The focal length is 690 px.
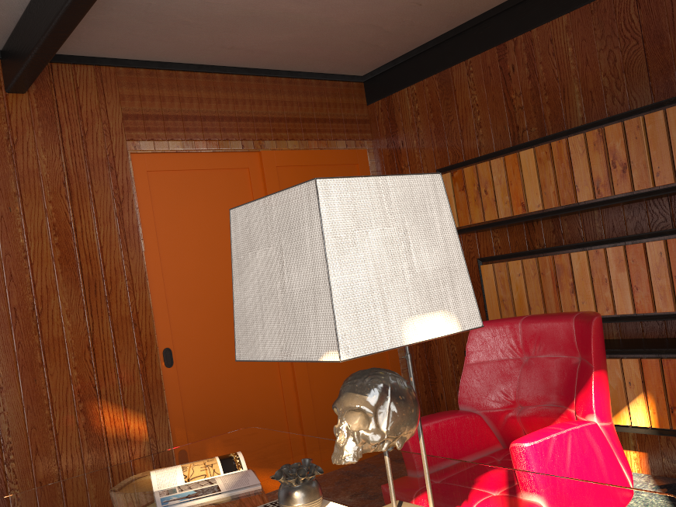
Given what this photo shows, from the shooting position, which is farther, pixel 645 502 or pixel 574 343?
pixel 574 343

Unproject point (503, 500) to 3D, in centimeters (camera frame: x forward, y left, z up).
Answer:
(162, -39, -58)

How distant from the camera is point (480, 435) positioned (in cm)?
259

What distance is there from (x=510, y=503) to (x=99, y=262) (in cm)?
263

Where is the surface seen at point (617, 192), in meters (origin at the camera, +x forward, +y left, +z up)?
(3.11, -1.25, 0.27)

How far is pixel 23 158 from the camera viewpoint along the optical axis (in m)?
3.41

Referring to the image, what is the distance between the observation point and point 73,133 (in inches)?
141

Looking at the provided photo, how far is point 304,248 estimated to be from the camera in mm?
1061

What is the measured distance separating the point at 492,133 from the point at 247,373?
201cm

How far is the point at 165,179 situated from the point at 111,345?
99 cm

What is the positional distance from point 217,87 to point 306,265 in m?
3.31

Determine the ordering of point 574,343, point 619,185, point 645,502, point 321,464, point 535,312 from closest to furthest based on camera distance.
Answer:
point 645,502 < point 321,464 < point 574,343 < point 619,185 < point 535,312

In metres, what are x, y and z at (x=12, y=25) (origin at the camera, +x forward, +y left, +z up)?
(3.14, 1.48, 1.04)

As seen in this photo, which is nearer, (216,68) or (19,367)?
(19,367)

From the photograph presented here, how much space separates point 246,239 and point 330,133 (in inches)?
138

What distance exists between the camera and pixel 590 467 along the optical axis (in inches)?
84.0

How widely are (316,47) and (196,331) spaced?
1803mm

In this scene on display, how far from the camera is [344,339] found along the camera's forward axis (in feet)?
3.30

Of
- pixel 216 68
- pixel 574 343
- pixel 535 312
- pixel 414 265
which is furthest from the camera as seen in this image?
pixel 216 68

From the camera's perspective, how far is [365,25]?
386 cm

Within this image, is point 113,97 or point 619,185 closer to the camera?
point 619,185

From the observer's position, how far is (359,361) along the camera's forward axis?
457cm

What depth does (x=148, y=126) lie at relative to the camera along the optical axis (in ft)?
12.6
